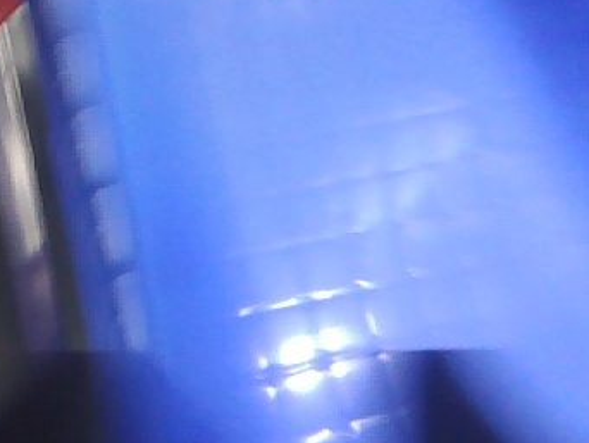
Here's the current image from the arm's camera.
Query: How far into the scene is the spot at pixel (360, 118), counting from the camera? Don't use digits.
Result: Thirteen inches.
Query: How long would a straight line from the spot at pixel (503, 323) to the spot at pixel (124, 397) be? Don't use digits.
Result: Seven inches.
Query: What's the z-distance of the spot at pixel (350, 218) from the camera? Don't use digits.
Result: Twelve inches.
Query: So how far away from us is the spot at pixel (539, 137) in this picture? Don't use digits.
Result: Fourteen inches.
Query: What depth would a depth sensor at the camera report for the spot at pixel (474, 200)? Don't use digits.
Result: Thirteen inches.
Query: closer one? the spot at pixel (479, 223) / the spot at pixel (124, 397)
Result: The spot at pixel (124, 397).
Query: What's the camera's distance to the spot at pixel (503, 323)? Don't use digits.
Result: Twelve inches.
